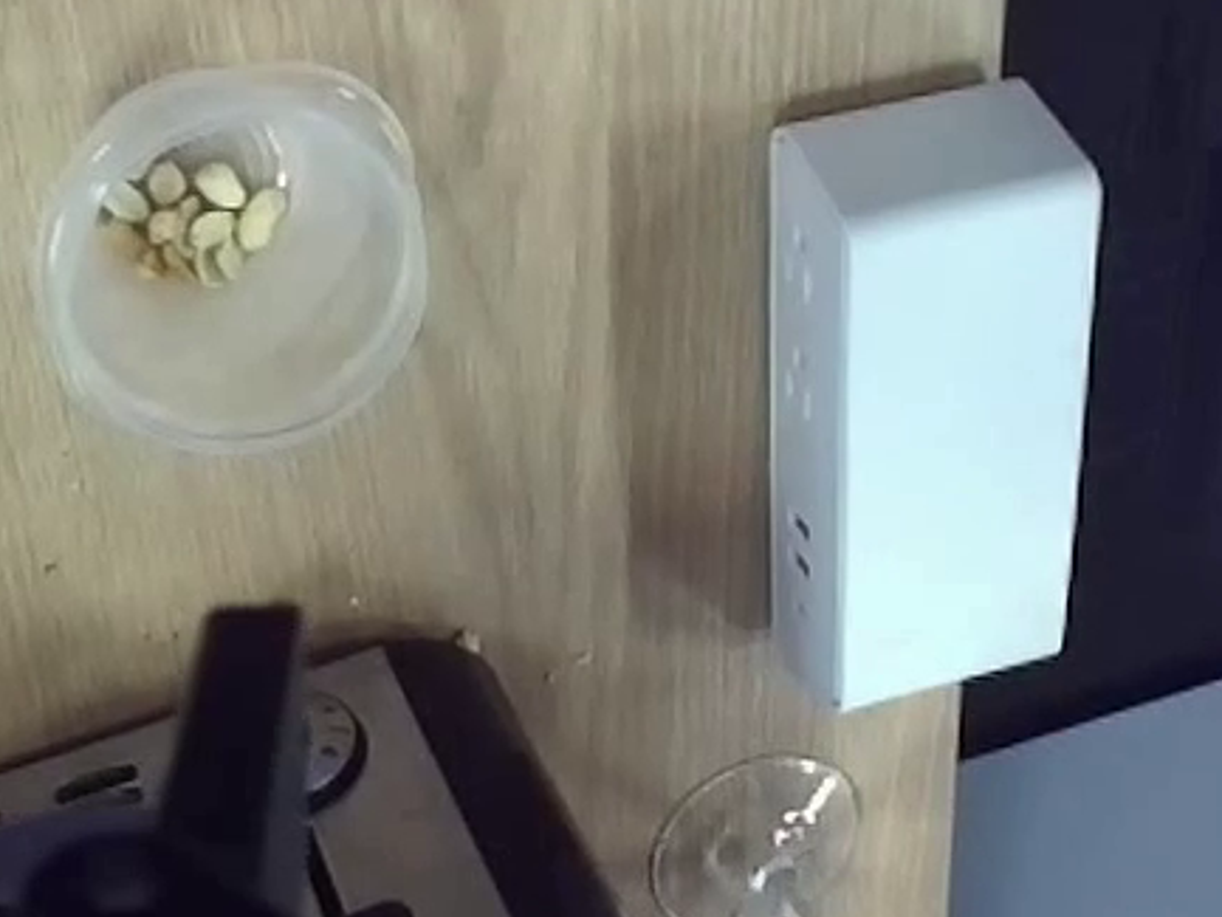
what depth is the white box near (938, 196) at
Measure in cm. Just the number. 56.6
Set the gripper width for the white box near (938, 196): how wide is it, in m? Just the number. 0.091
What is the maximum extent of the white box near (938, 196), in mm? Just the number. 183
